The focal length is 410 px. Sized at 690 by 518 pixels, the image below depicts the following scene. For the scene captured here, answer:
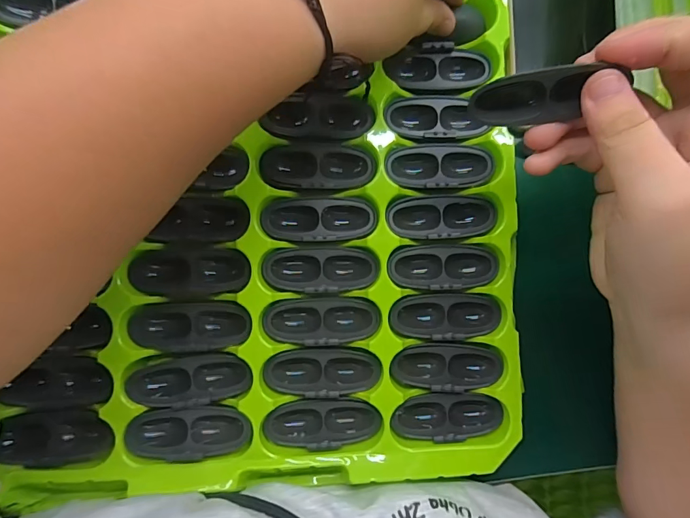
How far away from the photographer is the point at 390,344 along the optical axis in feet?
0.791

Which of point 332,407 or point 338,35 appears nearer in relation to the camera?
point 338,35

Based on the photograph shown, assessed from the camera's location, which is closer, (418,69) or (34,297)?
(34,297)

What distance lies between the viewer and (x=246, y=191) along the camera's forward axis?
243mm

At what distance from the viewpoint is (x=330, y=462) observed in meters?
0.236

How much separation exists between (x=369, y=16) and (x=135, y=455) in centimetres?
25.6

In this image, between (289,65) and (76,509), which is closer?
(289,65)

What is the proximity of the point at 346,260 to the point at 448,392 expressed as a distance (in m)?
0.102

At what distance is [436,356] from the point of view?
248mm

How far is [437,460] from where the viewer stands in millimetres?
236

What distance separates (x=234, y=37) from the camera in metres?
0.150

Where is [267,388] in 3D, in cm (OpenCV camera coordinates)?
(-4.5, 7.6, 24.5)

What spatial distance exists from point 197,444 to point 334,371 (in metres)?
0.086

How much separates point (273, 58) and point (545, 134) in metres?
0.120

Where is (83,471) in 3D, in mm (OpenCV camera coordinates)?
(-142, 117, 237)

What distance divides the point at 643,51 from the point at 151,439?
0.991 ft

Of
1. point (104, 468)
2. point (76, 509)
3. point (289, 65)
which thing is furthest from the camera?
point (104, 468)

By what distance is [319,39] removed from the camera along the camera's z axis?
0.162 m

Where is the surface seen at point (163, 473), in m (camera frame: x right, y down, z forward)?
(-0.099, 0.119, 0.235)

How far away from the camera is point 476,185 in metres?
0.246

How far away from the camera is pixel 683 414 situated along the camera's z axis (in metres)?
0.181

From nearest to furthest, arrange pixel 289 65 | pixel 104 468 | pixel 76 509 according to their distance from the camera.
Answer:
pixel 289 65
pixel 76 509
pixel 104 468

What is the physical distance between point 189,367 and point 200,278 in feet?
0.172
